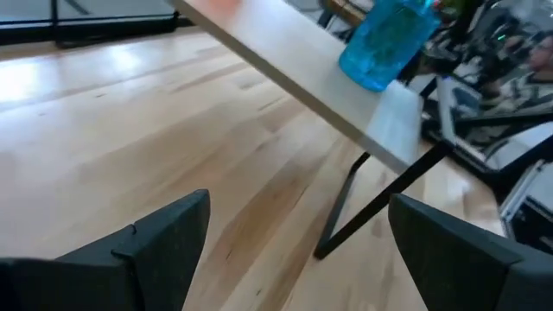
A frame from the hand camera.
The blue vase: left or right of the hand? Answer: Right
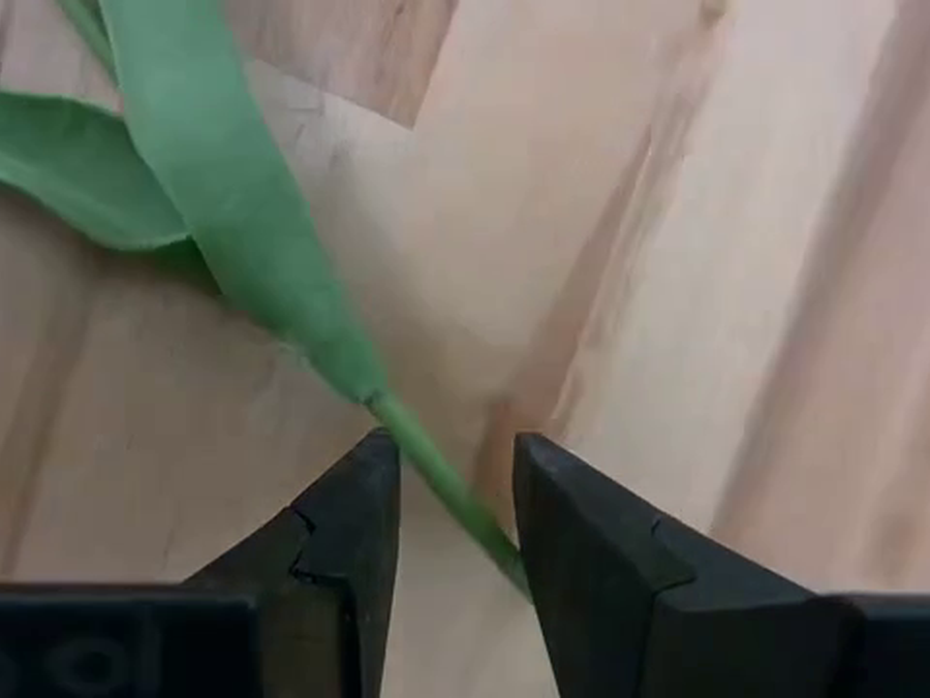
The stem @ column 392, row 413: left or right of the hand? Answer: Left
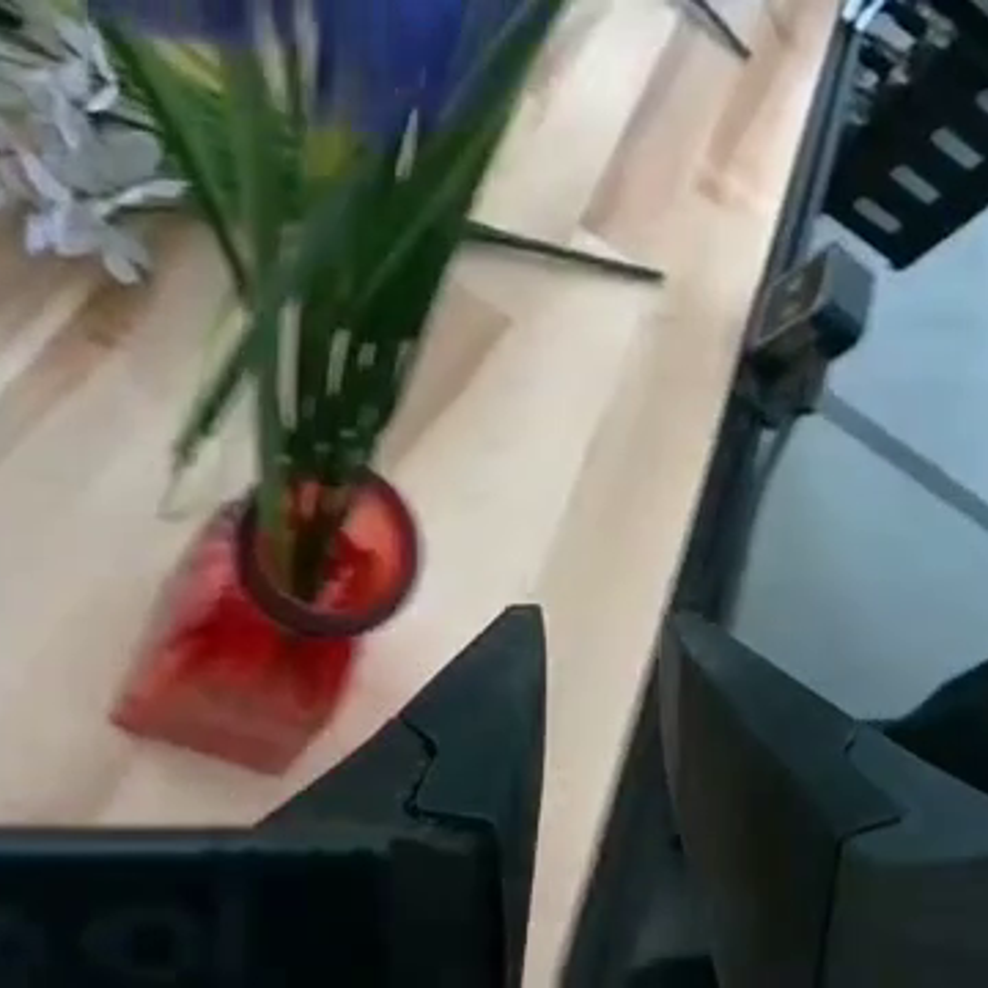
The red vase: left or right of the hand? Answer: Left
